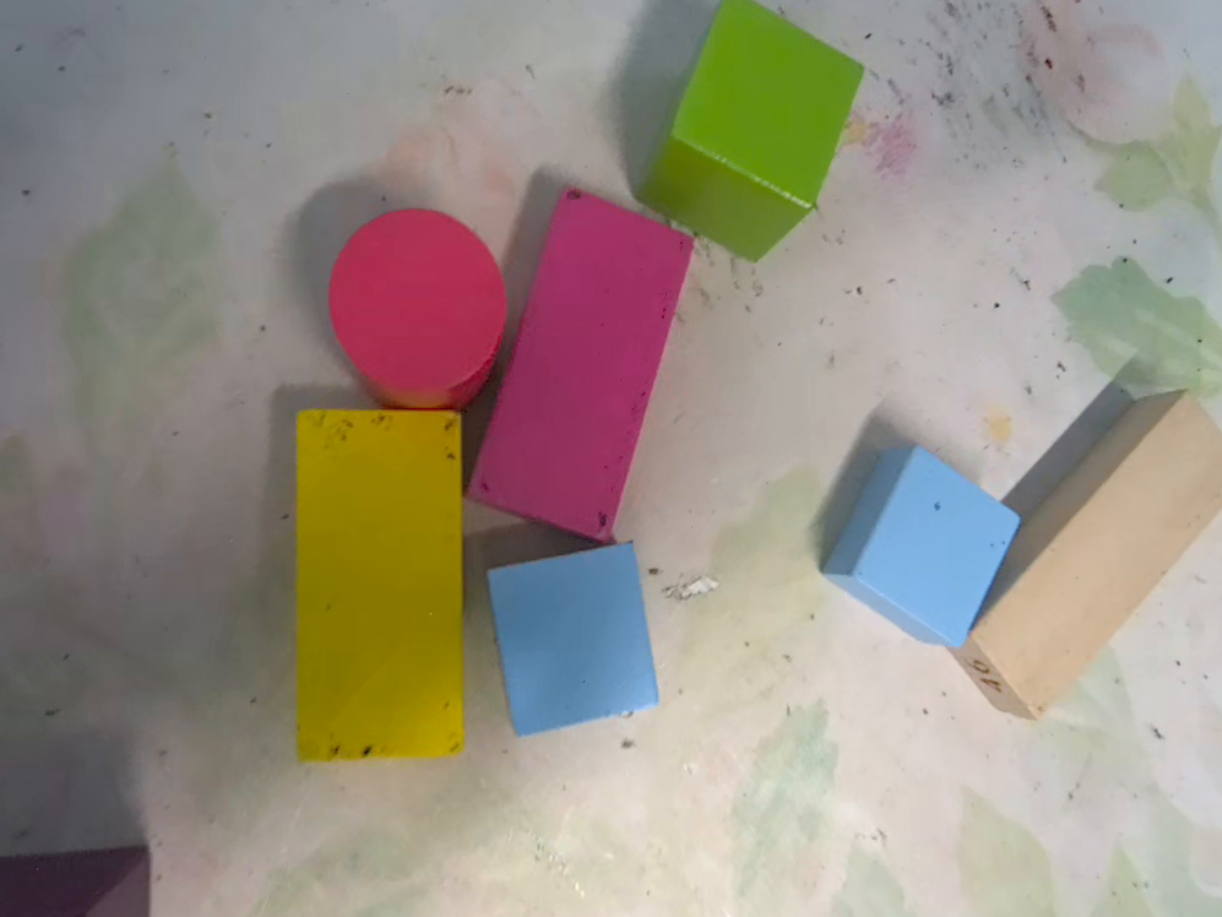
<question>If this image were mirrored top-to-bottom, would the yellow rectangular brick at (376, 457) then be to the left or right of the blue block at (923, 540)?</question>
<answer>Left.</answer>
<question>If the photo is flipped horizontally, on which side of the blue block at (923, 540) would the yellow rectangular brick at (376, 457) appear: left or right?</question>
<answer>Right.</answer>
